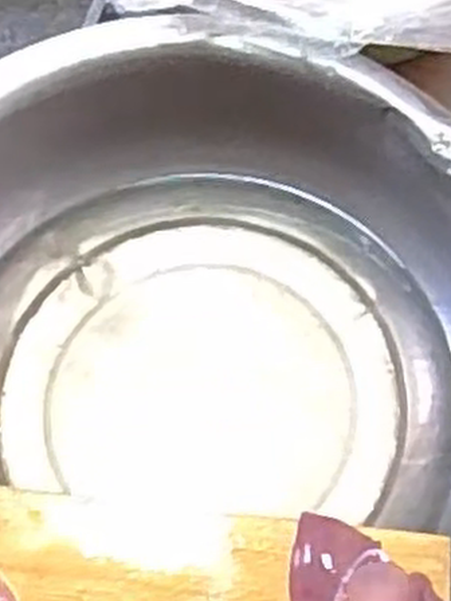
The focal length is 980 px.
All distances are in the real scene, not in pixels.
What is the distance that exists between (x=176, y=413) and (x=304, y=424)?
0.085 metres

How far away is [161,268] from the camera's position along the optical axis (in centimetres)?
67.8

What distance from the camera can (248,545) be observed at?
1.572 ft

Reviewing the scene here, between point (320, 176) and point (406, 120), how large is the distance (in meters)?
0.088

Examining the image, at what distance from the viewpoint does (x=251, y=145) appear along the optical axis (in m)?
0.674

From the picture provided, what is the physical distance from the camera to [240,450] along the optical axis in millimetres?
638

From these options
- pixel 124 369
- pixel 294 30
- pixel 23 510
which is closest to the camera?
pixel 23 510

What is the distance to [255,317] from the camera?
2.183 ft

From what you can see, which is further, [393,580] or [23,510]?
[23,510]

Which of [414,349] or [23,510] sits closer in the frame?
[23,510]

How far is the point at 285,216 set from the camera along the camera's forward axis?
67.2 centimetres

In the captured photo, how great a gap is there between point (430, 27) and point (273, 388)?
0.248 m

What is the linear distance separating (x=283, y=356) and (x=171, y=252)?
0.106m

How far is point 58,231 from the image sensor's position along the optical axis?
0.679m

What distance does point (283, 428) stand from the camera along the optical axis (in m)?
0.640

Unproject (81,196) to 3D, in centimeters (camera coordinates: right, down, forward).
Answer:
(-9.9, -7.1, 68.3)

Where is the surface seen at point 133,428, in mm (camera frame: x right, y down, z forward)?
(-60, 84, 648)

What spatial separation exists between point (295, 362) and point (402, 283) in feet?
0.291

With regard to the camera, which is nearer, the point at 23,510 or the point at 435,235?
the point at 23,510

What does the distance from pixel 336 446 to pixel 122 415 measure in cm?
14.2

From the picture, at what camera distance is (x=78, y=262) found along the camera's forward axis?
67.7cm

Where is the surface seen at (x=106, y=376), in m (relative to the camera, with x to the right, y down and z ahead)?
(-0.079, 0.051, 0.660)

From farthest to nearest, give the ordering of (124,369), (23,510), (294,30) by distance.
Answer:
(124,369) > (294,30) > (23,510)
